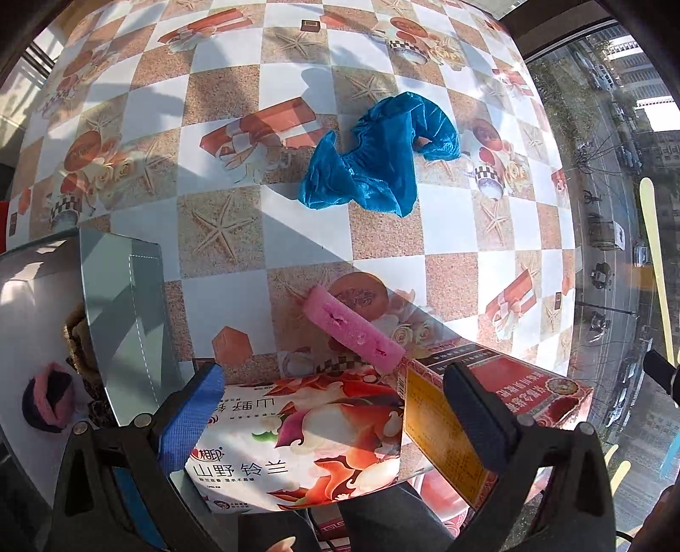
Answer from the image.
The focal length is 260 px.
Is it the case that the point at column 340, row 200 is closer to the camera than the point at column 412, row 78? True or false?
true
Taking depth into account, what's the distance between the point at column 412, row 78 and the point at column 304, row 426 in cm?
32.5 centimeters
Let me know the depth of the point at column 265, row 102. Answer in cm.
17.2 centimeters
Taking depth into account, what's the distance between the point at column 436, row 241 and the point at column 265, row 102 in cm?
19.3 centimeters
